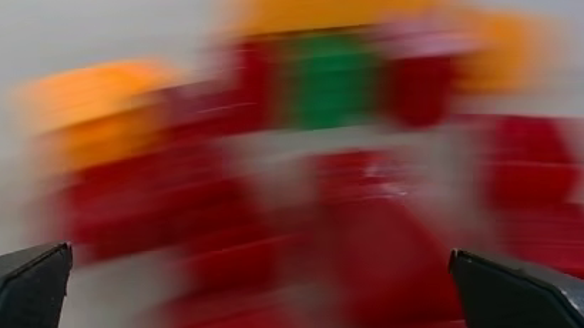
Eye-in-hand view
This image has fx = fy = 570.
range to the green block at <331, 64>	20.2 centimeters.
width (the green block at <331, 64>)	3.0 centimeters.
